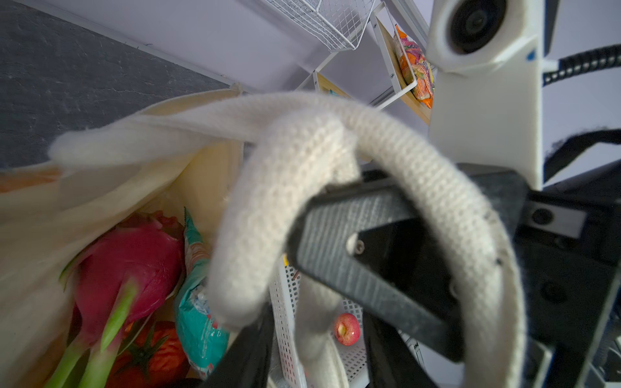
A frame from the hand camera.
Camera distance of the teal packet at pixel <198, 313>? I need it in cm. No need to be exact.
20
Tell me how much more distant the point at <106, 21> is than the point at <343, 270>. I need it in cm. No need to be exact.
35
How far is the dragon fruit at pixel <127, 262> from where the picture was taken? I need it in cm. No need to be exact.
20
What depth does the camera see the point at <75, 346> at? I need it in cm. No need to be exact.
18
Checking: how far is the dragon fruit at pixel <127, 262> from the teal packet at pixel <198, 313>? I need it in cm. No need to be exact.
8
